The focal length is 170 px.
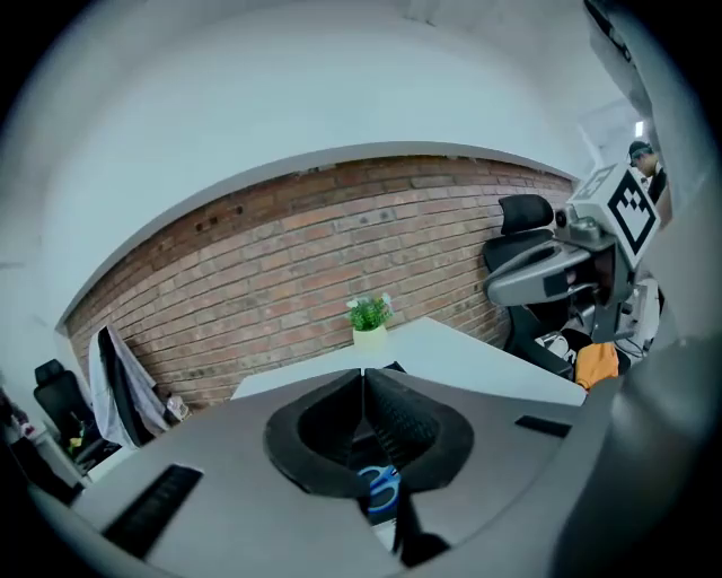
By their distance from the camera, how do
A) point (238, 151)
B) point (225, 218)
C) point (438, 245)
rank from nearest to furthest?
point (238, 151), point (225, 218), point (438, 245)

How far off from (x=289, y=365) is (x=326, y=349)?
178mm

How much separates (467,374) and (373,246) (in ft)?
1.731

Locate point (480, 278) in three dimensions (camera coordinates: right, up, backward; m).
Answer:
(0.618, 0.040, -0.776)

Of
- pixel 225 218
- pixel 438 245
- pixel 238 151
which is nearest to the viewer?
pixel 238 151

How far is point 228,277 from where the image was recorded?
569 mm

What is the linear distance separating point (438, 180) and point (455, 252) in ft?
1.152

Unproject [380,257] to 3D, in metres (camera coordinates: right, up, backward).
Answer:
(0.081, 0.112, -0.671)

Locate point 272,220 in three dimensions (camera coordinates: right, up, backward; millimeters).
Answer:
(-332, 247, -580)

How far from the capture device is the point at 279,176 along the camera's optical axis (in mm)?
562

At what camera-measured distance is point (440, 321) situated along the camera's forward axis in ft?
2.467

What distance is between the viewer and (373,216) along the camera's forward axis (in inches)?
25.54

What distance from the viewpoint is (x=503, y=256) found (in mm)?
681

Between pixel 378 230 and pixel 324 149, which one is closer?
pixel 324 149

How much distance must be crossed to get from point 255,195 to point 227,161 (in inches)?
6.74

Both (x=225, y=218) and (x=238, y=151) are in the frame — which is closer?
(x=238, y=151)

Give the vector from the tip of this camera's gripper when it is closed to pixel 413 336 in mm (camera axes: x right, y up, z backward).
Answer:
(190, -138, -497)

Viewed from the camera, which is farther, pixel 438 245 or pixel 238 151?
pixel 438 245

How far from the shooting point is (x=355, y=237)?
64.5 cm

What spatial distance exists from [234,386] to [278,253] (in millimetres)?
647

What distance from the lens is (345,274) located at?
652 millimetres

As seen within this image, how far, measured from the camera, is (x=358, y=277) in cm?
66.2

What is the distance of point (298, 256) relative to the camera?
613mm

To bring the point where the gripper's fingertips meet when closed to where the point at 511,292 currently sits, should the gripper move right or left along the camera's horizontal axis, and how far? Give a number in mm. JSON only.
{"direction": "right", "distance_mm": 133}

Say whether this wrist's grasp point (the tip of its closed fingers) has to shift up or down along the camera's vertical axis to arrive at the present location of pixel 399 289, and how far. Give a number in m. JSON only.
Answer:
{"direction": "up", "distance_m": 0.038}

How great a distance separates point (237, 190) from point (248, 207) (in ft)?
0.255

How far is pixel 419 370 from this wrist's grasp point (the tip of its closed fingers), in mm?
392
